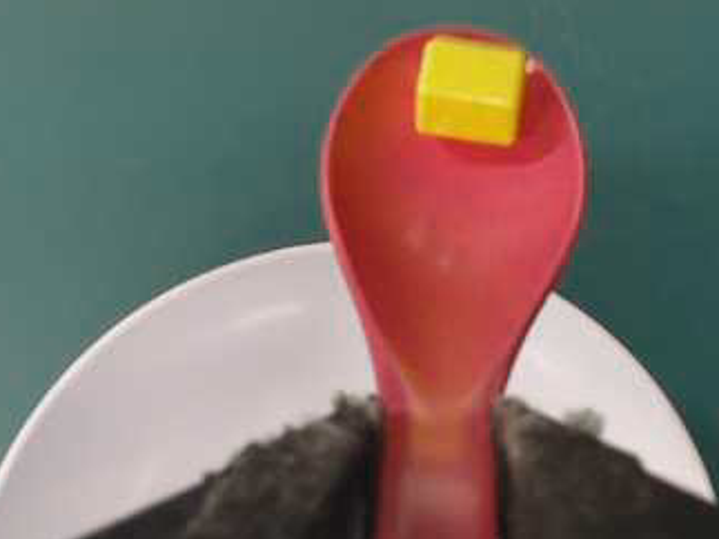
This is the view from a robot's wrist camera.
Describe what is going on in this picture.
A gripper with dark, rough-looking fingers holds a red spoon that carries a small yellow block. Below it is a round white dish on a plain green surface.

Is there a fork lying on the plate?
No, there is no fork in view.

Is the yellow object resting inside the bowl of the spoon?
Yes, it is.

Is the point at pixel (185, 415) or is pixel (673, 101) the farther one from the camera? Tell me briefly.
Looks like pixel (673, 101).

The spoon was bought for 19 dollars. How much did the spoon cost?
19 dollars

